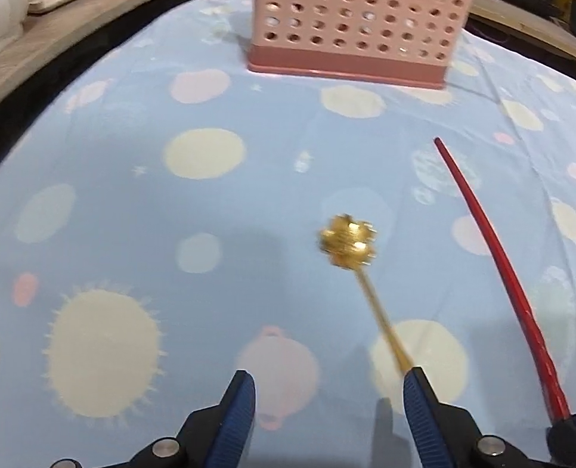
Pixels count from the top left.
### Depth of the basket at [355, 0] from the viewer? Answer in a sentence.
The z-distance from the camera to the basket at [355, 0] is 24.8 cm.

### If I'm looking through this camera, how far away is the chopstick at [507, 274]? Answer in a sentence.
The chopstick at [507, 274] lies at roughly 17.8 cm from the camera.

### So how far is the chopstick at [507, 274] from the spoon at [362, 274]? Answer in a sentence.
The direct distance between the chopstick at [507, 274] and the spoon at [362, 274] works out to 8.6 cm.

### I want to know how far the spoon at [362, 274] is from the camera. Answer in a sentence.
The camera depth at the spoon at [362, 274] is 17.7 cm.

